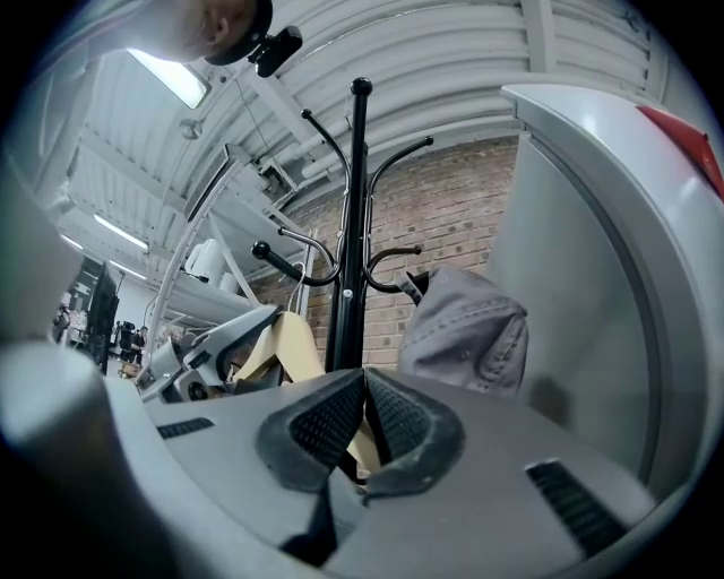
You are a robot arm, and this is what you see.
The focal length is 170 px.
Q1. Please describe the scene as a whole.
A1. A black coat rack with curved arms stands before a brick wall, and a grey fabric cap hangs from one of its hooks. A pale wooden hanger is visible behind the grey gripper in the foreground, and a large, smooth, silver-white surface with a red section is on the right. The room has a pale, ridged ceiling with bright strip lights, and assorted equipment can be seen on the left.

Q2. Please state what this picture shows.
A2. The picture shows a fisheye view past a grey gripper towards a black coat rack with a grey cap hanging from it, in front of a brick wall.

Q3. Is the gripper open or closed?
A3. Nearly closed.

Q4. Checking: how far is point column 243, row 282 from my camera right now, in inches? Just the number.
A4. 23.8

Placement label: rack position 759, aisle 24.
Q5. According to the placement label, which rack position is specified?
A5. The label specifies rack position 759.

